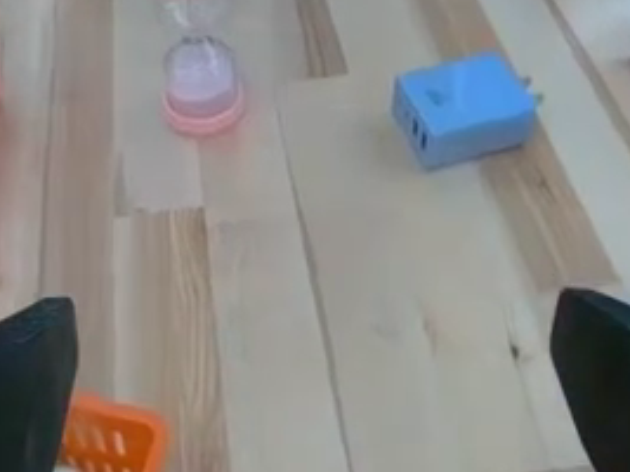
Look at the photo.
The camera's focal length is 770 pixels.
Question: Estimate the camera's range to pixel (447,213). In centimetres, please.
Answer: 36.8 cm

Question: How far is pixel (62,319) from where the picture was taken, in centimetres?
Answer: 9.8 cm

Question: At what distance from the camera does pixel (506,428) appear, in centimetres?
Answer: 30.6 cm

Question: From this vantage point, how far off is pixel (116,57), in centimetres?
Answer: 43.4 cm

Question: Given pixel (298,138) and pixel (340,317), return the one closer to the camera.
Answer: Pixel (340,317)

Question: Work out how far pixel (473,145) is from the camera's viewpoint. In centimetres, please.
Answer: 38.0 cm

